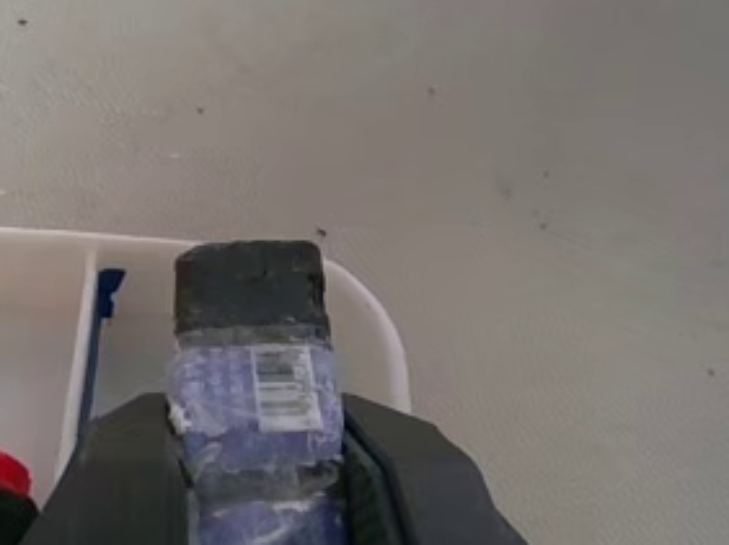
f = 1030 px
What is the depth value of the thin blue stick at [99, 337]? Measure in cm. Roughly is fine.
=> 13cm
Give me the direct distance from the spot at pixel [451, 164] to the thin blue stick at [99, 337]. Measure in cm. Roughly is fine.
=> 7cm
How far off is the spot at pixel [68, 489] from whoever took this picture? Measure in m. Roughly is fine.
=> 0.07m
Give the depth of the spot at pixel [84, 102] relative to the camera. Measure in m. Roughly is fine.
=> 0.17m
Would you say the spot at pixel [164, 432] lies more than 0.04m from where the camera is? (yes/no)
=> Yes
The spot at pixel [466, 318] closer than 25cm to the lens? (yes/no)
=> Yes
